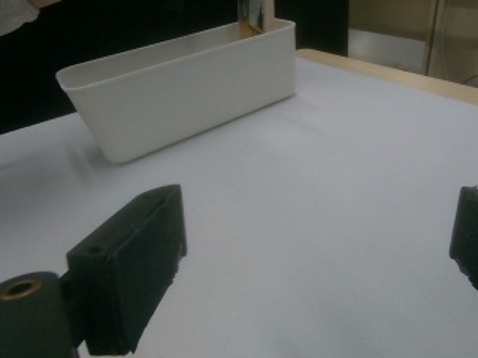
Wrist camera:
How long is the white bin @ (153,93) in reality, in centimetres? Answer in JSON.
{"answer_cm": 25.7}
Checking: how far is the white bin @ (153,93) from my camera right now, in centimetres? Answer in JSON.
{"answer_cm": 34.2}
